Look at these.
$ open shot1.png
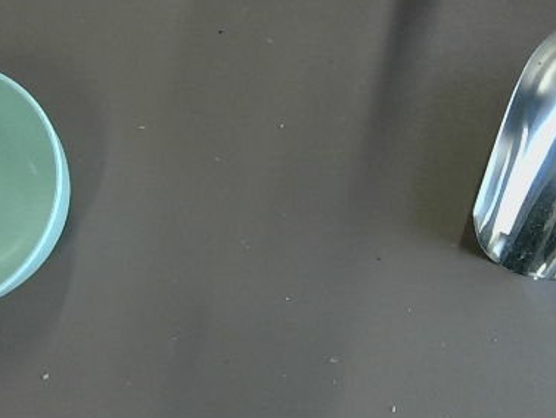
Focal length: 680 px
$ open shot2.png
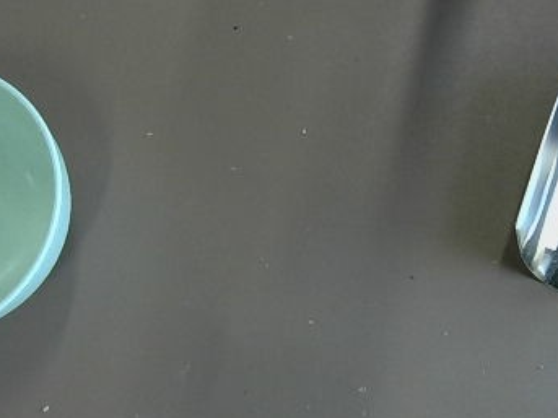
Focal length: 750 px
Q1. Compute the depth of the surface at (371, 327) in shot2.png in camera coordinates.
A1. Around 381 millimetres

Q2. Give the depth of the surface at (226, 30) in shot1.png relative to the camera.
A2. Around 400 millimetres

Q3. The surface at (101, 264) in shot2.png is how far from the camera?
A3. Around 407 millimetres

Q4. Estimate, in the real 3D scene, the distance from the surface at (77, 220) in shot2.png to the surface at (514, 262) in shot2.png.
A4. Around 232 millimetres

